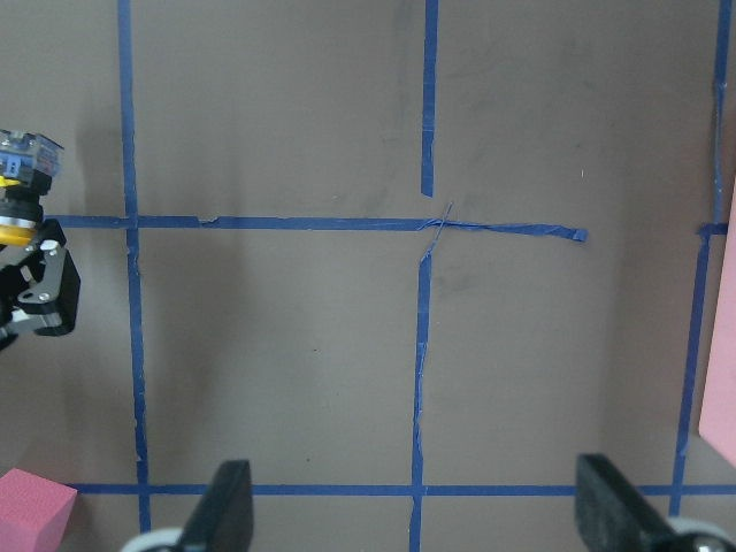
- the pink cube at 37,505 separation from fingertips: 41.8 centimetres
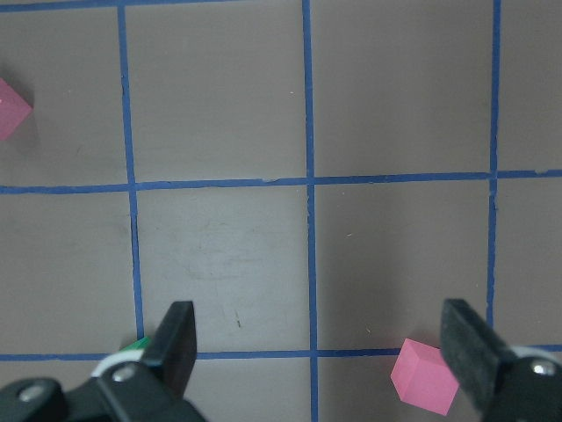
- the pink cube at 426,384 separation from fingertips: 41.6 centimetres
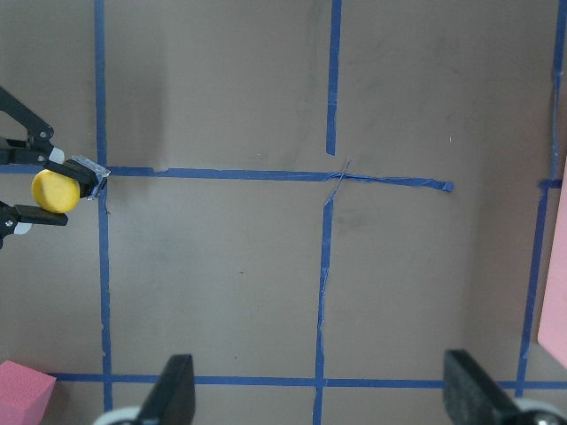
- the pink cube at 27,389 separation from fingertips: 41.8 centimetres
